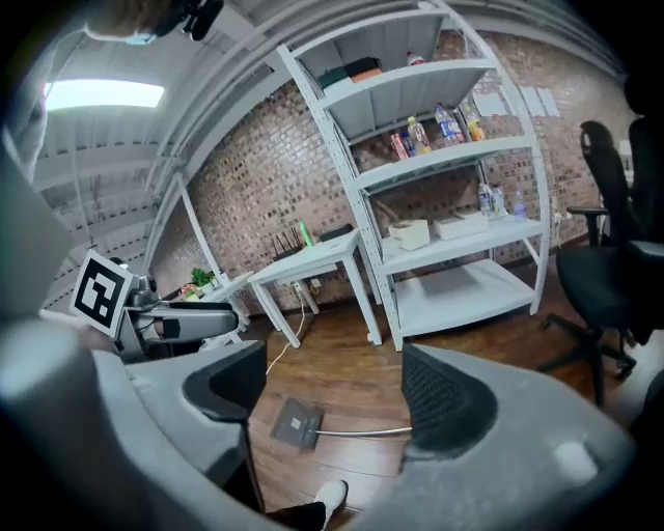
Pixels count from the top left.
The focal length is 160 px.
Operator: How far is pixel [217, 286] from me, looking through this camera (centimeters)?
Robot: I'd say 134.2 cm.
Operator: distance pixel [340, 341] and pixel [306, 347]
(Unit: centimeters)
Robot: approx 31.9 cm
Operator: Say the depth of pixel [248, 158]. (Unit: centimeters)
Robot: 127.5 cm or so.
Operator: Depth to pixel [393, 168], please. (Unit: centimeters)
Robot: Approximately 55.1 cm.
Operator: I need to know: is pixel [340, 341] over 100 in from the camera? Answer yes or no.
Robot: no
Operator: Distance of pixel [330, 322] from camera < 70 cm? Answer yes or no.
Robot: no
